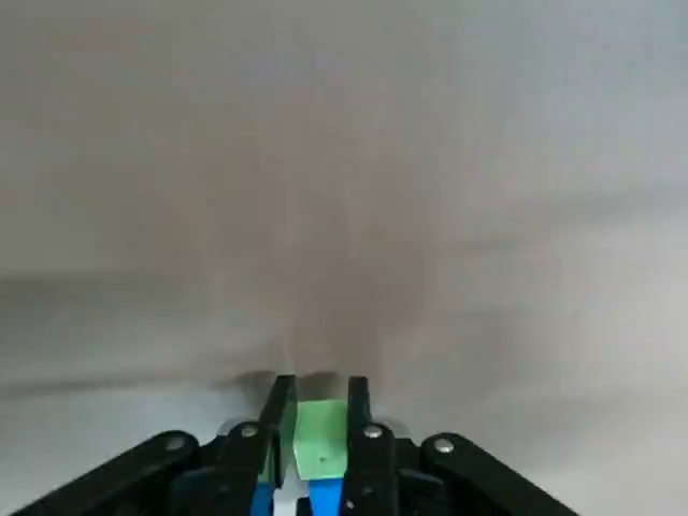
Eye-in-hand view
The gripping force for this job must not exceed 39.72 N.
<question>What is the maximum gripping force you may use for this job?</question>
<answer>39.72 N</answer>
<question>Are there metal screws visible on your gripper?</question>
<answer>Yes, there are metal screws visible on the gripper.</answer>
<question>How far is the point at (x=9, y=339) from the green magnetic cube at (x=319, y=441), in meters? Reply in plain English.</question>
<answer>Straight-line distance, the point at (x=9, y=339) to the green magnetic cube at (x=319, y=441): 0.126 m.</answer>
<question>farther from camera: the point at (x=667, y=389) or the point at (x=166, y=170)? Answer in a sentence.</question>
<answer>Of the point at (x=667, y=389) and the point at (x=166, y=170), the one with the larger depth is the point at (x=667, y=389).</answer>
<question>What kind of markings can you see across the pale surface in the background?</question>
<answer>Soft, blurry darker streaks</answer>
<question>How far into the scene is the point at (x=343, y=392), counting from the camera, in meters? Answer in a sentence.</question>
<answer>Relative to the camera, the point at (x=343, y=392) sits at a depth of 0.171 m.</answer>
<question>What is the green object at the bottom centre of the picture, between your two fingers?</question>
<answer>Block</answer>
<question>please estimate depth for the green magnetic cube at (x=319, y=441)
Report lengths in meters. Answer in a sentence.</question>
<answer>The green magnetic cube at (x=319, y=441) sits 0.138 m from the camera.</answer>
